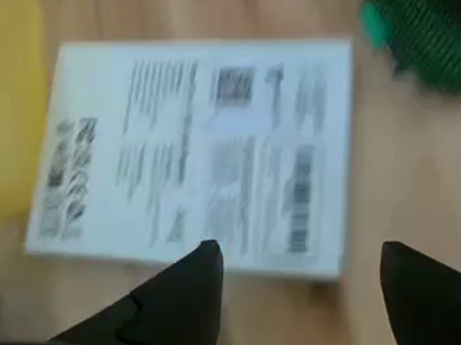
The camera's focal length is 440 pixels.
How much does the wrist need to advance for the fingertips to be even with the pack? 51 mm
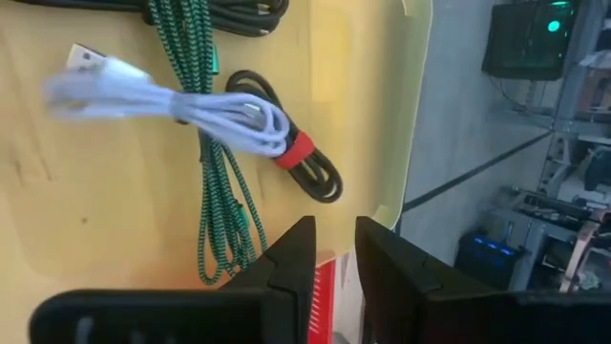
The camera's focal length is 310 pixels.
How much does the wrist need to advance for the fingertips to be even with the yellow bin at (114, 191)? 67 mm
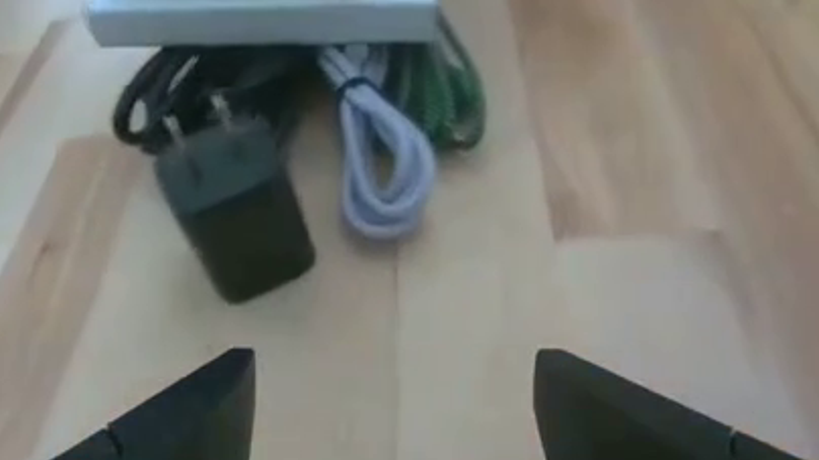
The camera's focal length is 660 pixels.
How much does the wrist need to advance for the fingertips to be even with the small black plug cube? 63 mm
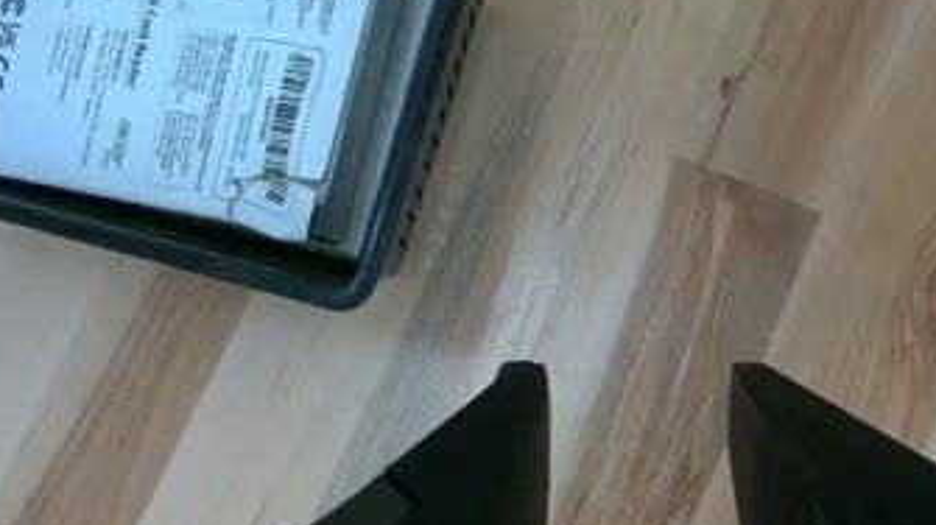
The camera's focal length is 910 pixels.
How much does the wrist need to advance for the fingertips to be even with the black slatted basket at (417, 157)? 103 mm
